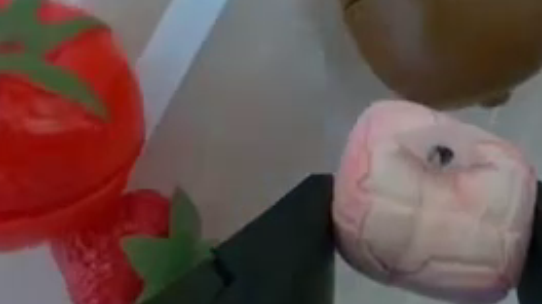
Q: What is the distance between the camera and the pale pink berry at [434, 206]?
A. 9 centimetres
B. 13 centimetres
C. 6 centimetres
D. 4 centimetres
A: A
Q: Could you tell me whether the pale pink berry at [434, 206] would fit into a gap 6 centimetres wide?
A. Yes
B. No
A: A
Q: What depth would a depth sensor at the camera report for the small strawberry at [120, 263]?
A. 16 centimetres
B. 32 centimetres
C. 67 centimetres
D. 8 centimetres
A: A
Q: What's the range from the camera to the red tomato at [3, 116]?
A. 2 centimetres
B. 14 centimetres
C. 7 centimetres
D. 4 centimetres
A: B
